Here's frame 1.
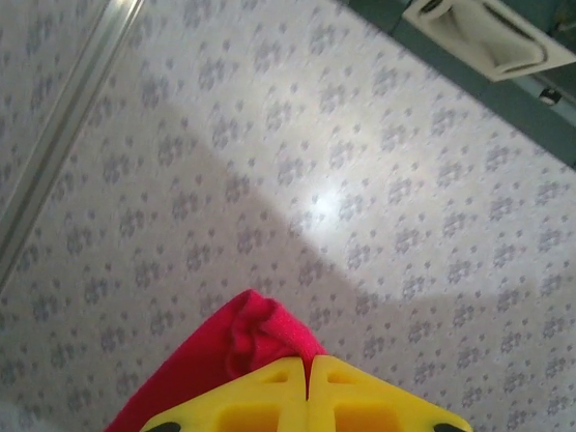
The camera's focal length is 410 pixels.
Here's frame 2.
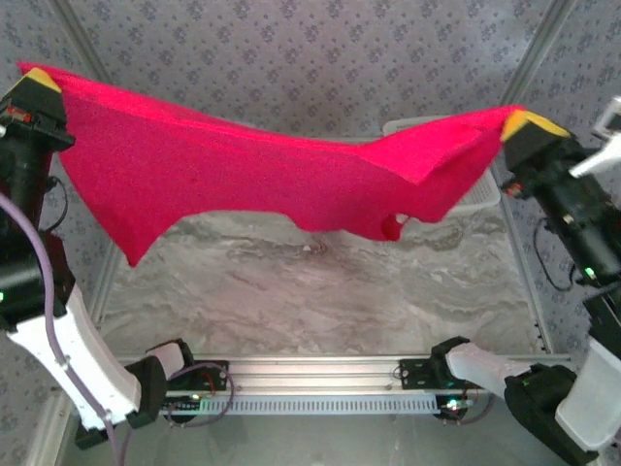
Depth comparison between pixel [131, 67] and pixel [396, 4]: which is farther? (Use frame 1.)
Pixel [396, 4]
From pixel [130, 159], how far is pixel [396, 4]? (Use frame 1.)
2.851 m
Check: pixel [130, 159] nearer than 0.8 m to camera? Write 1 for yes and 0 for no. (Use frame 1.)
1
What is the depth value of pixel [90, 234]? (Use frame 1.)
0.639 m
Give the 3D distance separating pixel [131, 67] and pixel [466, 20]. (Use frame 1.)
2.514 m
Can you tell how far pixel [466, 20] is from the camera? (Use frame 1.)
2.487 m
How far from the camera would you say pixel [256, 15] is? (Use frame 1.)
0.596 m
